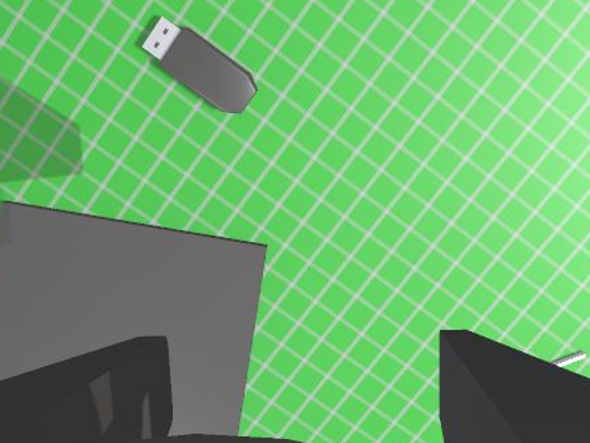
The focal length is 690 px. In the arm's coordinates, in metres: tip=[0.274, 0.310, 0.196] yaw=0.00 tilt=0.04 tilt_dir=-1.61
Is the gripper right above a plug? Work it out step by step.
Plug: pixel (201, 67)
Going straight down, the gripper lands at: (333, 193)
Offset right in the picture ≈ -0.049 m
Offset up in the picture ≈ 0.052 m
Picture right, in the arm's axes = (cos(yaw), sin(yaw)) = (cos(0.00), sin(0.00)) = (1.000, 0.000)
Picture up, in the arm's axes = (-sin(yaw), cos(yaw)) = (0.000, 1.000)
Move = offset right × picture right + offset up × picture up = -0.049 × (1.000, 0.000) + 0.052 × (0.000, 1.000) = (-0.049, 0.052) m
Goal = tip + move = (0.274, 0.310) + (-0.049, 0.052) = (0.225, 0.362) m
Distance to move = √((-0.049)² + 0.052²) = 0.071 m
Lined up (within 0.02 m)? 0.071 ≥ 0.02, so no
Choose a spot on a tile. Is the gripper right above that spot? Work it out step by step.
Tile: pixel (125, 294)
Going straight down, the gripper lands at: (333, 193)
Offset right in the picture ≈ -0.087 m
Offset up in the picture ≈ -0.040 m
Picture right, in the arm's axes = (cos(yaw), sin(yaw)) = (cos(0.00), sin(0.00)) = (1.000, 0.000)
Picture up, in the arm's axes = (-sin(yaw), cos(yaw)) = (0.000, 1.000)
Move = offset right × picture right + offset up × picture up = -0.087 × (1.000, 0.000) + (-0.040) × (0.000, 1.000) = (-0.087, -0.040) m
Goal = tip + move = (0.274, 0.310) + (-0.087, -0.040) = (0.187, 0.270) m
Distance to move = √((-0.087)² + (-0.040)²) = 0.096 m
Lined up (within 0.02 m)? 0.096 ≥ 0.02, so no
